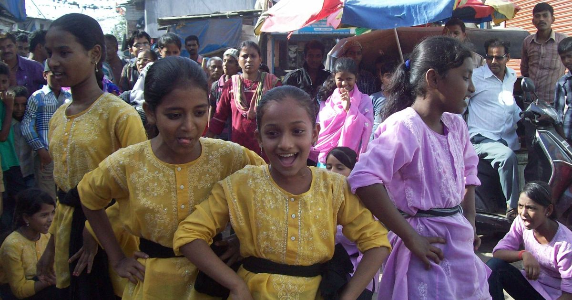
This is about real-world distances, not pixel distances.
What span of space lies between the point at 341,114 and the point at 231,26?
10.8 meters

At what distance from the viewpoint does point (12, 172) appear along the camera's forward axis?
492 cm

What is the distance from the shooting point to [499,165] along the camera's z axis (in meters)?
4.54

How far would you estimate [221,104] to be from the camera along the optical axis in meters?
5.02

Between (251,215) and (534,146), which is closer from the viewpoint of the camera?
(251,215)

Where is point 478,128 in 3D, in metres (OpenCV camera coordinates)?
(2.09, -0.23, 4.91)

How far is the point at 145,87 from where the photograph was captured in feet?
6.12

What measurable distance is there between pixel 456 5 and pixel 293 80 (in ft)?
6.23

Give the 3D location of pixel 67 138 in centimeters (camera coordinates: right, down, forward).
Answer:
(-105, -6, 219)

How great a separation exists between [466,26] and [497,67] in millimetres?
5714

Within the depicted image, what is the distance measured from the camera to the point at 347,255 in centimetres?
183

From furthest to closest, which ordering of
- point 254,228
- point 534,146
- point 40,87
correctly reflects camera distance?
point 40,87
point 534,146
point 254,228

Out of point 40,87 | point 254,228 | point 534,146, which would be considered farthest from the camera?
point 40,87

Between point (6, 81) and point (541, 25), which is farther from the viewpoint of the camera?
point (541, 25)

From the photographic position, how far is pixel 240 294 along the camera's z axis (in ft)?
5.35

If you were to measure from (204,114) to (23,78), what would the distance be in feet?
16.5

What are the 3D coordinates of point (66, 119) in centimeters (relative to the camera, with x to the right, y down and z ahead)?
(-109, -15, 225)

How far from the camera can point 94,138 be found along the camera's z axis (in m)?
2.16

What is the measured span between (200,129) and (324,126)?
296 centimetres

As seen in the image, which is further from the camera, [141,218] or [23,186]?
[23,186]

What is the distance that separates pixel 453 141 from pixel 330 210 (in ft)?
2.42

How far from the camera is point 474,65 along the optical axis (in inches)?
211

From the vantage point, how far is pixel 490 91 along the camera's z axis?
16.4 feet
